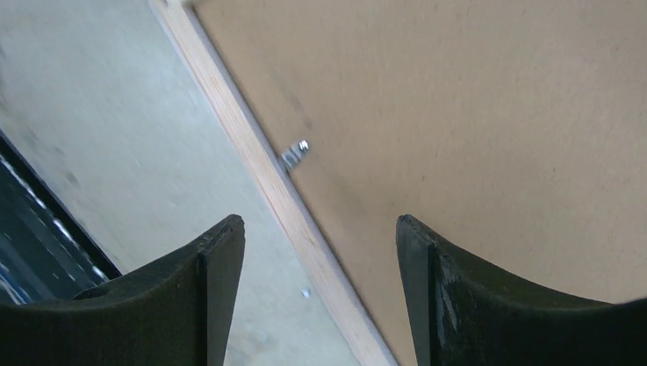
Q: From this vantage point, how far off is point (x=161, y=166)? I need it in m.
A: 0.226 m.
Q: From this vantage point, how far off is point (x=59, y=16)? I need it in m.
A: 0.217 m.
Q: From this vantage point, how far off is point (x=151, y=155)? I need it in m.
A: 0.226 m.
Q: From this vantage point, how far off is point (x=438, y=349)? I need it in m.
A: 0.096 m.
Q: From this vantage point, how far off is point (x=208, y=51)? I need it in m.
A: 0.188 m.
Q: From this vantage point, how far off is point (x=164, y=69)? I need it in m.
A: 0.213 m.
